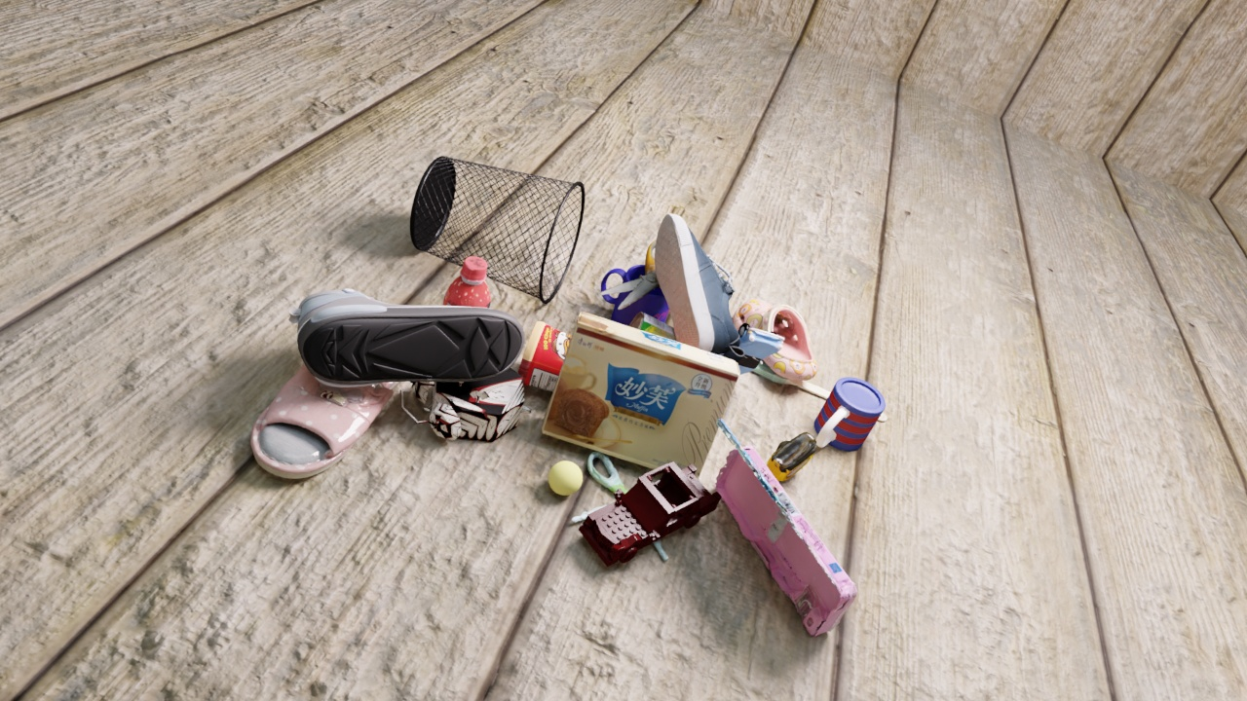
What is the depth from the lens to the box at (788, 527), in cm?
101.2
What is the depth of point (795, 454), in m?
1.147
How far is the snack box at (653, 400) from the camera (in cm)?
109.8
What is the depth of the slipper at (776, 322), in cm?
137.1
